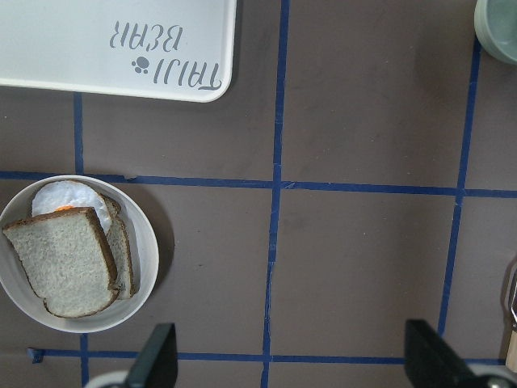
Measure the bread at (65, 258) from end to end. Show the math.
Actual size ≈ 13.4 cm
Edges: (46, 214), (89, 314)
Size in pixels = √((89 - 46)² + (314 - 214)²) = 109 px
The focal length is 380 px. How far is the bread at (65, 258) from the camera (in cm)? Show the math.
Depth = focal length · actual size / size in pixels = 380 · 13.4 / 109 = 46.7 cm
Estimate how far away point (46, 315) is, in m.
0.47
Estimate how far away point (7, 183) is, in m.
0.47
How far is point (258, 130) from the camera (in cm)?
46.2
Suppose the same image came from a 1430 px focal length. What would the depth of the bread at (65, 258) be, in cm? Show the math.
Depth = focal length · actual size / size in pixels = 1430 · 13.4 / 109 = 175.8 cm
